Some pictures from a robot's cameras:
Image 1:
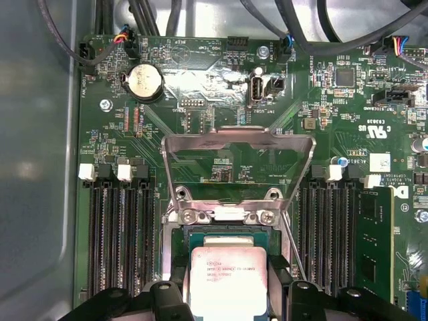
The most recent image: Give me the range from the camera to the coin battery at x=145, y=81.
Approx. 156 millimetres
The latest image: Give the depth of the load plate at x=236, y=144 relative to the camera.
Approx. 164 millimetres
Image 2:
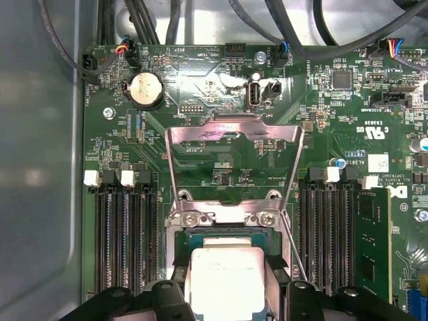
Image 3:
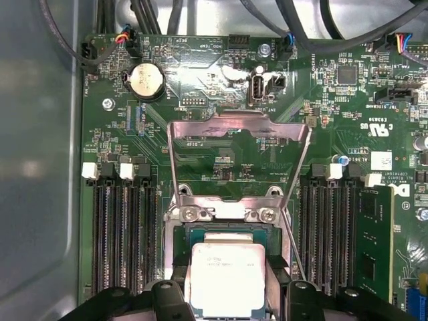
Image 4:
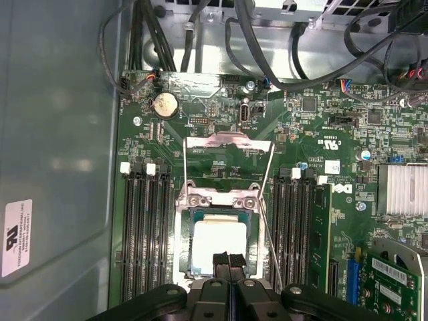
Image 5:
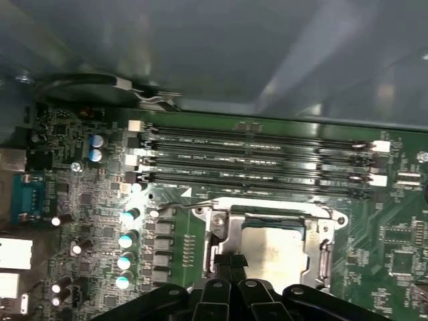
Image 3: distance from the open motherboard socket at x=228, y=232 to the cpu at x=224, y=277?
Approx. 25 millimetres
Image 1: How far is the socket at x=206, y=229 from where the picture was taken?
Approx. 154 millimetres
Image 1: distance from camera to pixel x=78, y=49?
Approx. 154 millimetres
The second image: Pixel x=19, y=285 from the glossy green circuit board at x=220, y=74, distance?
Approx. 152 millimetres
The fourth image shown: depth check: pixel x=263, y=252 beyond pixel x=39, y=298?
Yes
